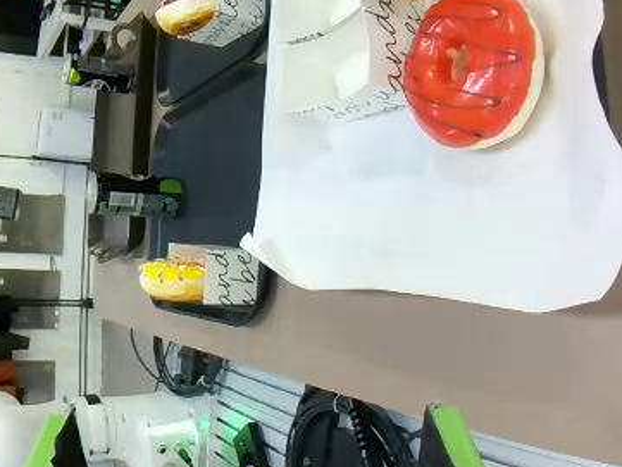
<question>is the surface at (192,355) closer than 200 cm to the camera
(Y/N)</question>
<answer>Y</answer>
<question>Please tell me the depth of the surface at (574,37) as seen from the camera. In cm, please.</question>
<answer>roughly 28.3 cm</answer>
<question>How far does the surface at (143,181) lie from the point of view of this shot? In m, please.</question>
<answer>roughly 0.749 m</answer>
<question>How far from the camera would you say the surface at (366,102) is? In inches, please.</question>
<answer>roughly 16.7 in</answer>
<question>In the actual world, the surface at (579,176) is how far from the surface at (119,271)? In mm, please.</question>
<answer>roughly 832 mm</answer>
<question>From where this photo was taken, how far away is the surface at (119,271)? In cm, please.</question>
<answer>roughly 98.3 cm</answer>
